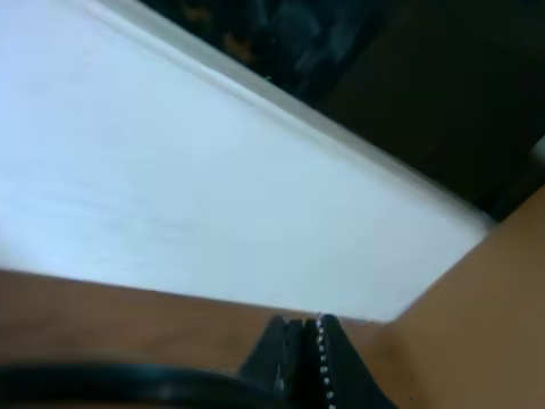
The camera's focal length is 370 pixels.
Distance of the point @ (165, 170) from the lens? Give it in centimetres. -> 47.6
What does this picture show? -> A blurry, tilted close view shows a large plain white surface between brown areas and a dark area, with a black gripper-like part at the bottom edge.
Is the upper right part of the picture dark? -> Yes, mostly black
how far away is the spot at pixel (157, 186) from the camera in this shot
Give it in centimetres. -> 48.6
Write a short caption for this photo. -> Blurry tilted view of a white panel
